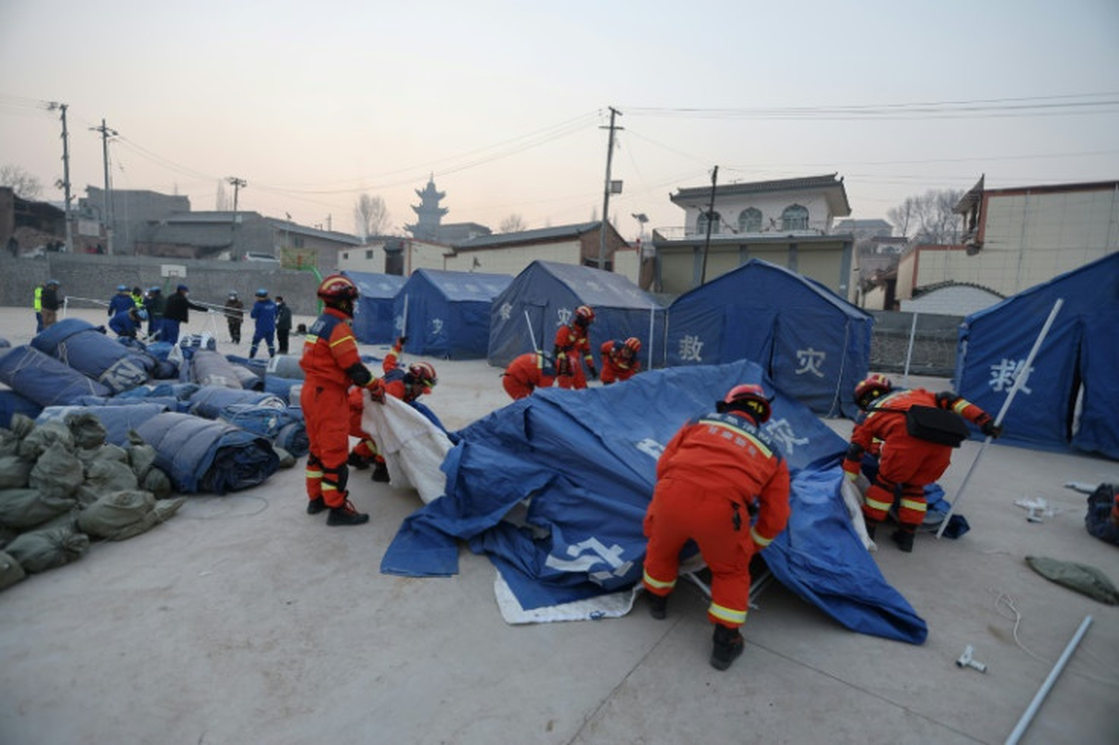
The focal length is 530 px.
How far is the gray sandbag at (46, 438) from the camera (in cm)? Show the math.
Opposite edges: (19, 444), (74, 444)
Actual size ≈ 35.8 cm
Apparent size = 74 − 19 = 55 px
Depth = focal length × actual size ÷ apparent size = 530 × 35.8 ÷ 55 = 345.0 cm
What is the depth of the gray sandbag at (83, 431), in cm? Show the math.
Opposite edges: (68, 430), (105, 430)
Actual size ≈ 26.9 cm
Apparent size = 105 − 68 = 37 px
Depth = focal length × actual size ÷ apparent size = 530 × 26.9 ÷ 37 = 385.3 cm
